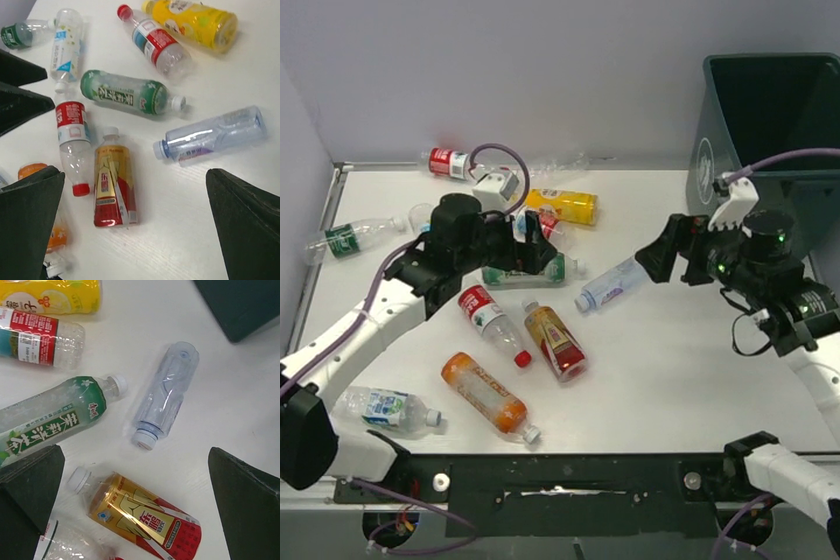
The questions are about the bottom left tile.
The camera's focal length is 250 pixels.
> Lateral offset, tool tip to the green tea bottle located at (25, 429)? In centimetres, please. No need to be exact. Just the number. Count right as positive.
-13
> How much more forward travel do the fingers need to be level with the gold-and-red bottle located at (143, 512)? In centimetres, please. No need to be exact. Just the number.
3
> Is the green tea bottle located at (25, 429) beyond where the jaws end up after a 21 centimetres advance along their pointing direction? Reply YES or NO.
NO.
